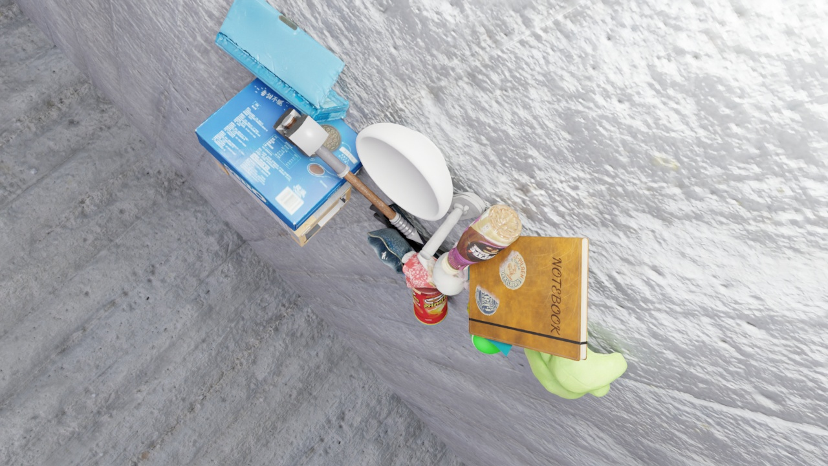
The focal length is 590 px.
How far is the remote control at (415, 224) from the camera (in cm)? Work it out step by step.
Edges: (389, 205), (444, 252)
Physical size across the line of sight ≈ 14.1 cm
Size in the image = sqrt((444 - 389)^2 + (252 - 205)^2) = 72 px
Distance = focal length * physical size / size in the image = 590 * 14.1 / 72 = 115.5 cm
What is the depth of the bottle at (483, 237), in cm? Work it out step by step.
Edges: (447, 265), (517, 213)
Physical size across the line of sight ≈ 13.2 cm
Size in the image = sqrt((517 - 447)^2 + (265 - 213)^2) = 87 px
Distance = focal length * physical size / size in the image = 590 * 13.2 / 87 = 89.5 cm
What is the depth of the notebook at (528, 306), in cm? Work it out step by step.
Edges: (527, 236), (527, 349)
Physical size across the line of sight ≈ 16.7 cm
Size in the image = 349 - 236 = 113 px
Distance = focal length * physical size / size in the image = 590 * 16.7 / 113 = 87.2 cm
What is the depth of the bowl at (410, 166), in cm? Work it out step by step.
Edges: (363, 129), (447, 213)
Physical size across the line of sight ≈ 18.0 cm
Size in the image = sqrt((447 - 363)^2 + (213 - 129)^2) = 119 px
Distance = focal length * physical size / size in the image = 590 * 18.0 / 119 = 89.2 cm
